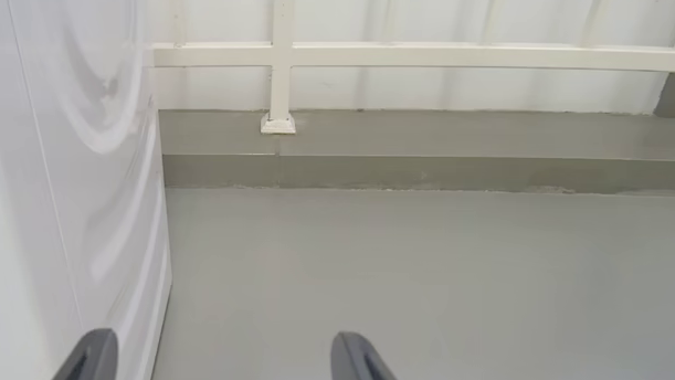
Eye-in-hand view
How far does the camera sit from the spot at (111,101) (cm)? 41.3 cm
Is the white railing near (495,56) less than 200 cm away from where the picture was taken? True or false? True
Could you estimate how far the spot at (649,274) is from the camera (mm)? 890 mm
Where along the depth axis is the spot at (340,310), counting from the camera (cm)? 74.1 cm
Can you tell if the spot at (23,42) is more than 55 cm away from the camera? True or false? False
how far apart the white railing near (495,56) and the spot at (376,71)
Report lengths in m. 0.212 m
